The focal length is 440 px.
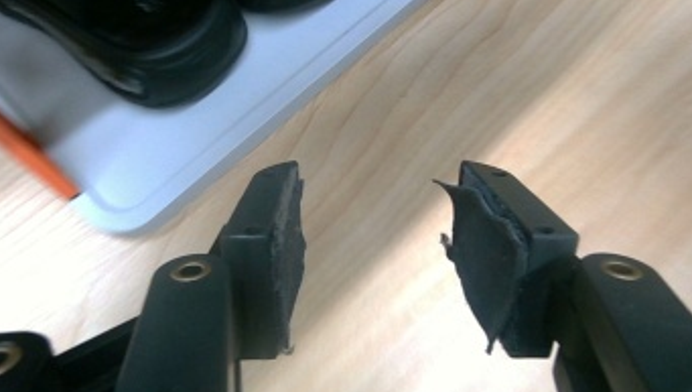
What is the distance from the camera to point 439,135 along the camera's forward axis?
8.94 inches

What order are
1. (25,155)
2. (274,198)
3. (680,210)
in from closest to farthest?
(274,198)
(25,155)
(680,210)

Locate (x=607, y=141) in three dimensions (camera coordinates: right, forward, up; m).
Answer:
(0.138, 0.231, 0.029)

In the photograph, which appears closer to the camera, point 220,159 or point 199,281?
point 199,281

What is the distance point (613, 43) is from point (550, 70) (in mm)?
44

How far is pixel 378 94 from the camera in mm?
232

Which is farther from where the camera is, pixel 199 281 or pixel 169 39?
pixel 169 39

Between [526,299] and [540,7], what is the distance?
23.1cm

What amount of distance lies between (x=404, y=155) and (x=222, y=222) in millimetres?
95

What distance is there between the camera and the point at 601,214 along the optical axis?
0.22 m

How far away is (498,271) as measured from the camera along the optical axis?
0.09 metres

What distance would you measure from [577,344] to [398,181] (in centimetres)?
14.9

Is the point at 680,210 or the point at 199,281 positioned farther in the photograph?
the point at 680,210

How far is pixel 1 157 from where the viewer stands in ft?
0.69

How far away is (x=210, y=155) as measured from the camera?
21.0cm

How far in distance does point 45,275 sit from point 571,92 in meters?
0.28

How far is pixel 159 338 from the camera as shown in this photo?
0.06 m

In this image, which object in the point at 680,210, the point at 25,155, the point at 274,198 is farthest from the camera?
the point at 680,210

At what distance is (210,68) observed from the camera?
204mm

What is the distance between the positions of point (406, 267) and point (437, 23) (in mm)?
139

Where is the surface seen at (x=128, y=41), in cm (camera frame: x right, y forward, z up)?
(-9.3, 19.1, 6.6)

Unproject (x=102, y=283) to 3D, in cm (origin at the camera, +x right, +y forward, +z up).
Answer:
(-10.9, 19.6, -3.9)

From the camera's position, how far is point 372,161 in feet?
0.72
